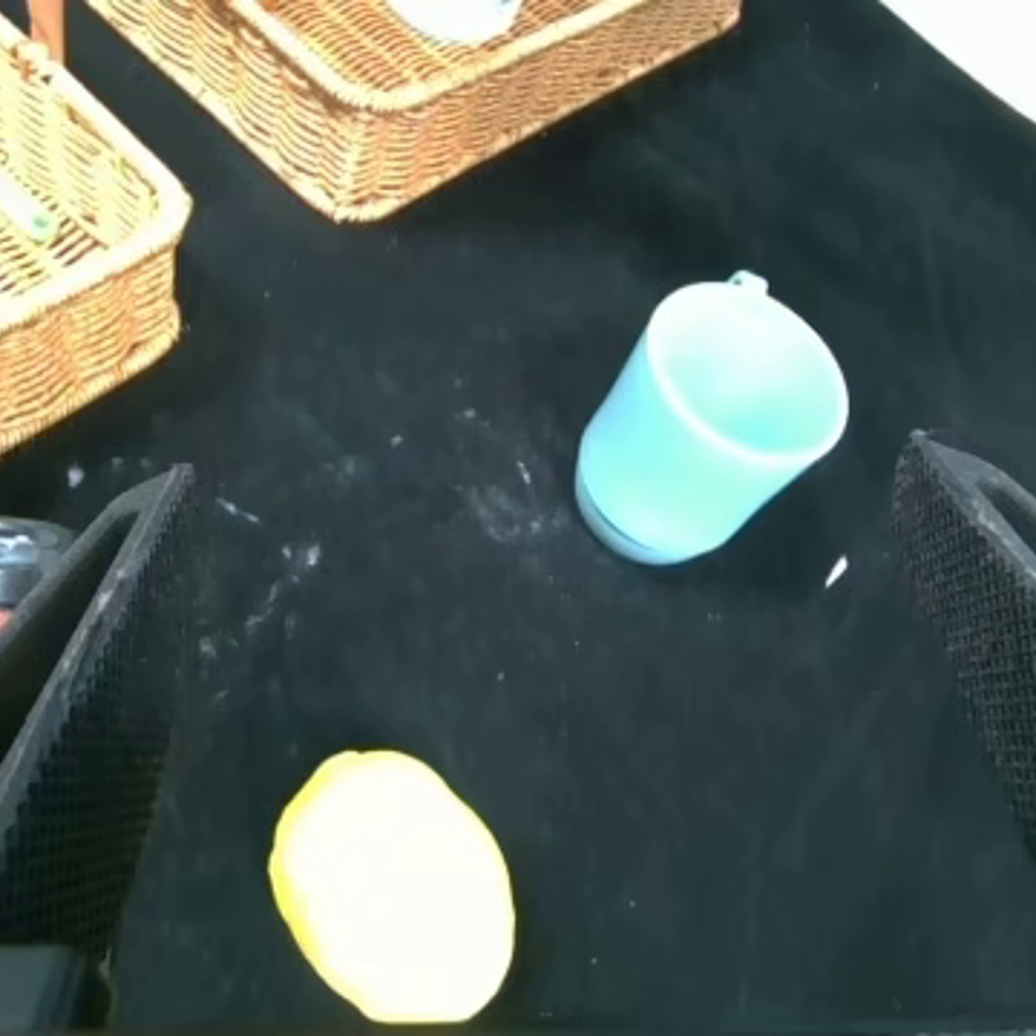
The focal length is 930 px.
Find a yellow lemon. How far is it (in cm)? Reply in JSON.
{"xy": [395, 884], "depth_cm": 25.0}
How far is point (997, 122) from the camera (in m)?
0.669
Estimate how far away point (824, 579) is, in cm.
41.4
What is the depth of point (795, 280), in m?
0.517
